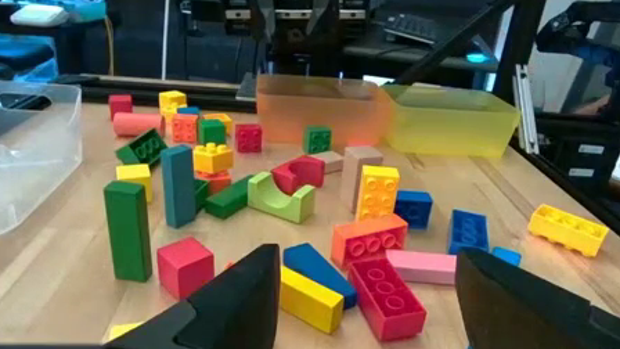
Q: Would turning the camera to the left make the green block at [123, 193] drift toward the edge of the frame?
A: no
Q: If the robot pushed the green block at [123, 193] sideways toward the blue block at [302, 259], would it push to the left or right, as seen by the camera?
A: right
